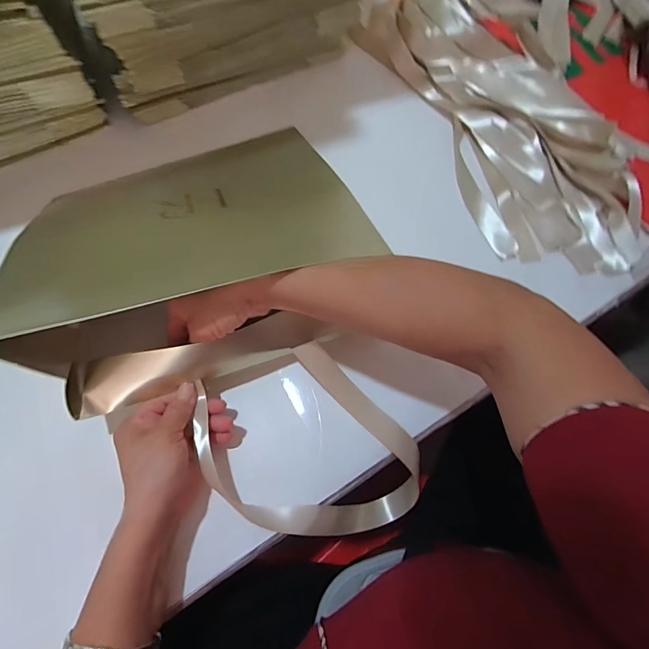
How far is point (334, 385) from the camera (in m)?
0.34
